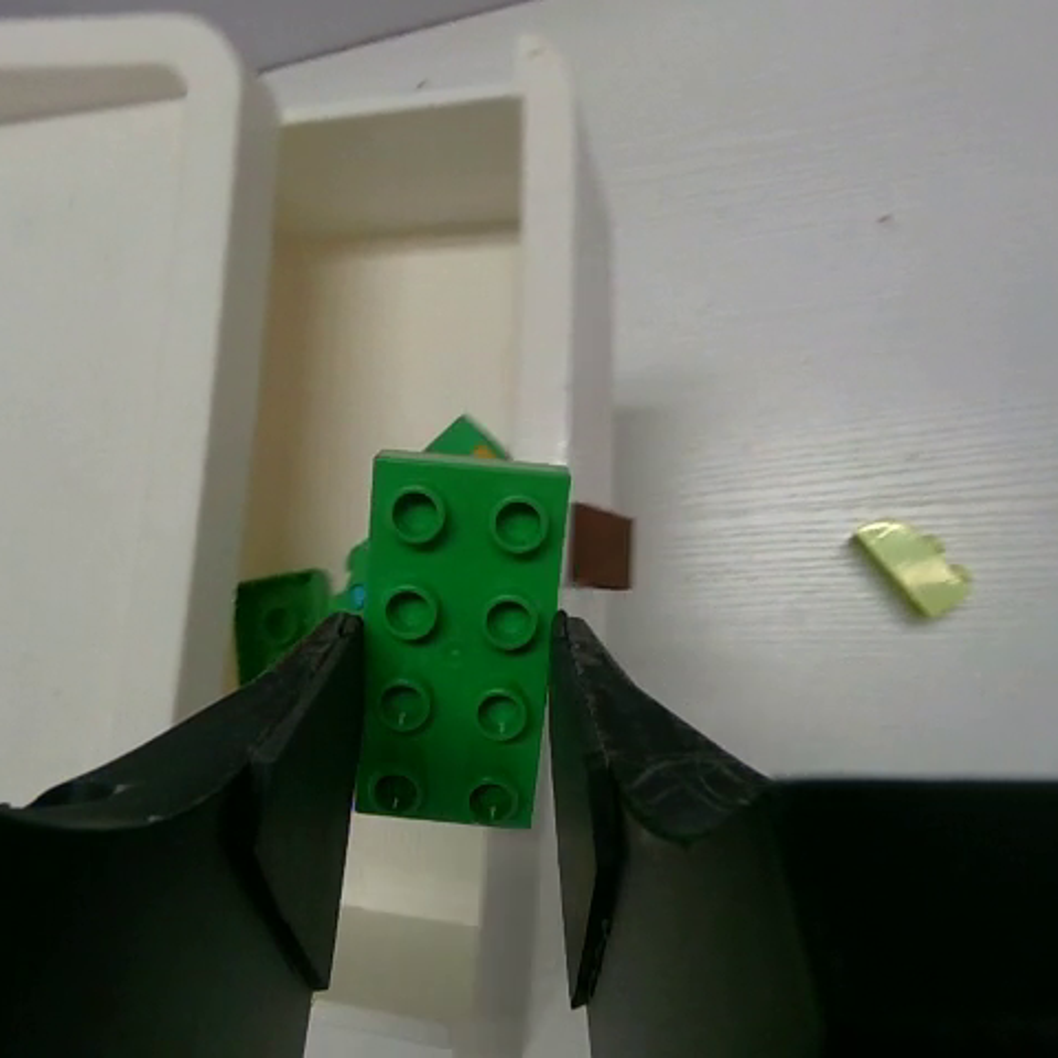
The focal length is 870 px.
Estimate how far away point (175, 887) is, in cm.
6.1
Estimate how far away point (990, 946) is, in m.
0.030
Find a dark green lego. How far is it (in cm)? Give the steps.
Pixel: (468, 530)
Endpoints: (444, 821), (473, 458)
Span in pixels = √((473 - 444)² + (821 - 458)²) = 364 px
True span ≈ 6.2 cm
Distance = focal length × true span / span in pixels = 870 × 6.2 / 364 = 14.8 cm
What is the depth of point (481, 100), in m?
0.229
